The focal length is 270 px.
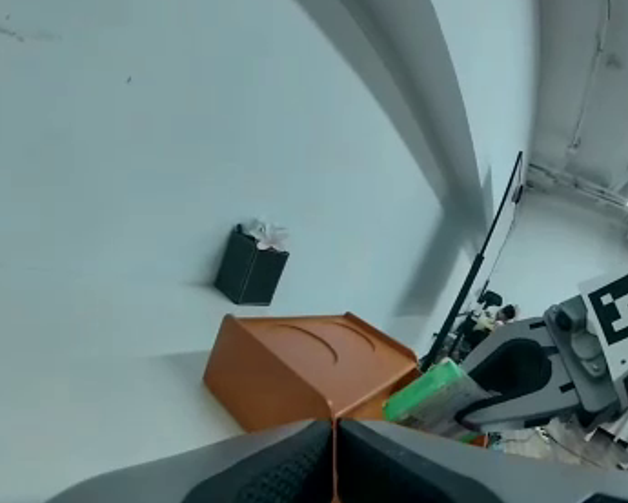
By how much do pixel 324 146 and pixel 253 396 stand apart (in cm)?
64.2

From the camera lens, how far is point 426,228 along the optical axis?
60.67 inches

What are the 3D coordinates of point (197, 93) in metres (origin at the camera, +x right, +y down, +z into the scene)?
(-0.205, -0.280, 0.445)

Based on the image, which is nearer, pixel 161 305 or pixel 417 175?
pixel 161 305

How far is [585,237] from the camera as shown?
3.71 metres

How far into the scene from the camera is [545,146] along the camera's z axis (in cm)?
326.0

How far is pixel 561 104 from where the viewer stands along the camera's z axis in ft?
7.88

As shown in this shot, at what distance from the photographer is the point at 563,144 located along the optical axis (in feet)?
9.74

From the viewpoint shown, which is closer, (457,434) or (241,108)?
(457,434)

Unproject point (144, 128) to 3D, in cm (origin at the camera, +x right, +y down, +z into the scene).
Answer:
(-27.4, -20.5, 40.3)

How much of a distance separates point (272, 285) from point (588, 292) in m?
0.54

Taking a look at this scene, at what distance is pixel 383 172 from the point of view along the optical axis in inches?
38.56

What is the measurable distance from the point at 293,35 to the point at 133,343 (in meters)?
0.65

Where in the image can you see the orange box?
(293,365)

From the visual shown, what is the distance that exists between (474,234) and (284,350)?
280.5cm

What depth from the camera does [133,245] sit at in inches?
17.72

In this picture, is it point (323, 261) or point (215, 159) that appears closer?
point (215, 159)

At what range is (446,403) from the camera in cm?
19.2
